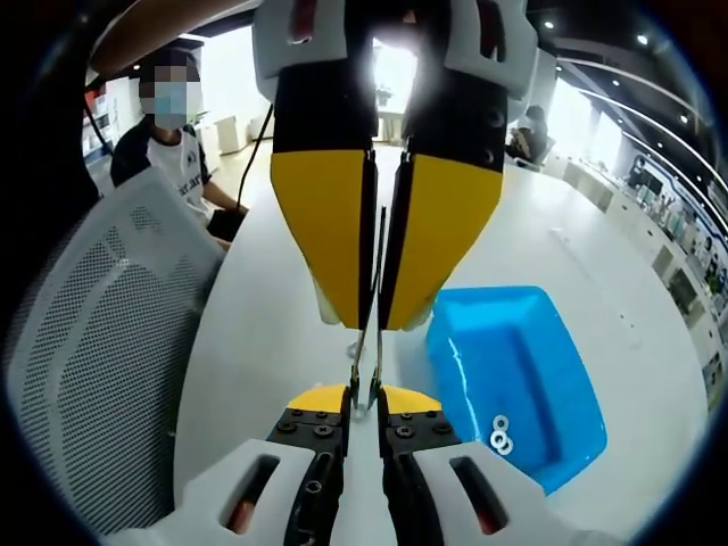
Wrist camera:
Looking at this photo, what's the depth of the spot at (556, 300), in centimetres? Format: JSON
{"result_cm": 24.4}
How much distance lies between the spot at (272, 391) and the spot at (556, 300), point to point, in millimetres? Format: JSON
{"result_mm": 340}
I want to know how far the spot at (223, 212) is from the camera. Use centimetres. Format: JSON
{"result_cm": 75.9}
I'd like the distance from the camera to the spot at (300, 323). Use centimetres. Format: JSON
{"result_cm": 21.1}
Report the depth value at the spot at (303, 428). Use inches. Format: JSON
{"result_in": 2.6}
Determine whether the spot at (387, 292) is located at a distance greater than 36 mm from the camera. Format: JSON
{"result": true}
